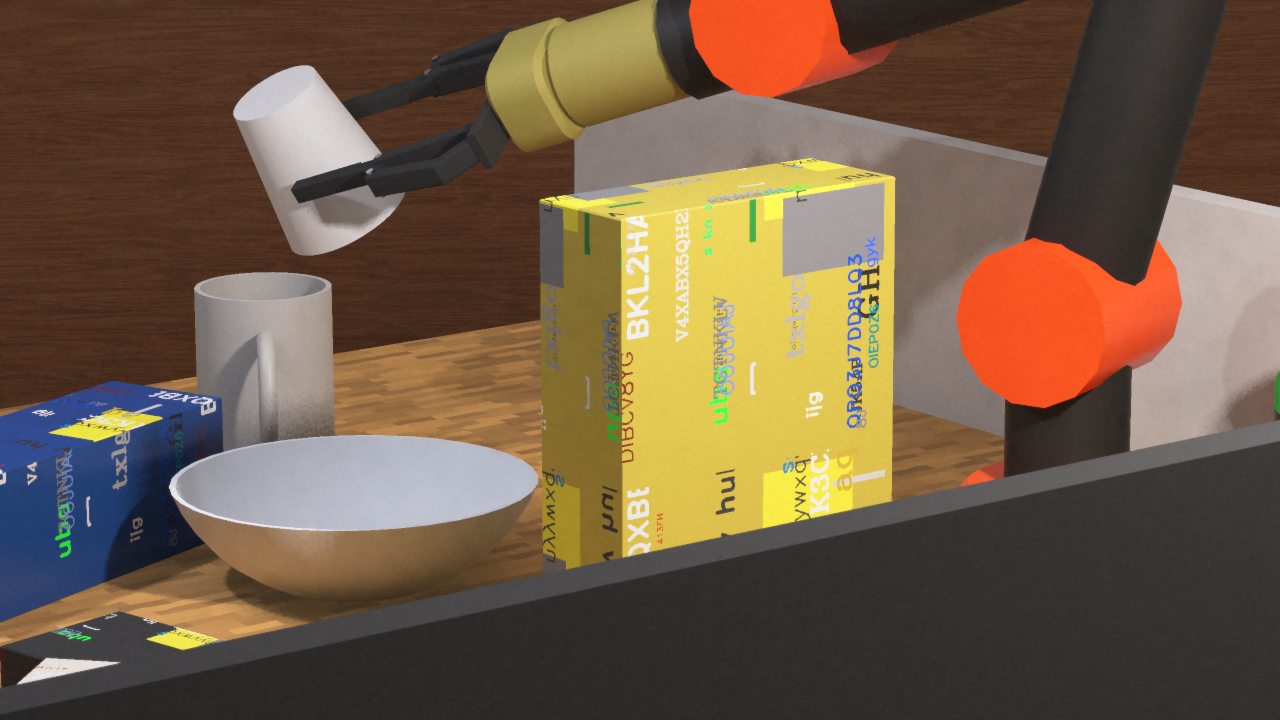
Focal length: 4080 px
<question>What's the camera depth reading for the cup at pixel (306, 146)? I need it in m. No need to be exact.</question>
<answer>2.3 m</answer>
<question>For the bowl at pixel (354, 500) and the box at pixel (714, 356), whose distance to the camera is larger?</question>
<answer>the bowl</answer>
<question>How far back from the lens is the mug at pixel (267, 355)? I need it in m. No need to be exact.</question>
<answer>2.1 m</answer>
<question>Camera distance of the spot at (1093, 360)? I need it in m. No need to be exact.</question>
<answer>2.0 m</answer>
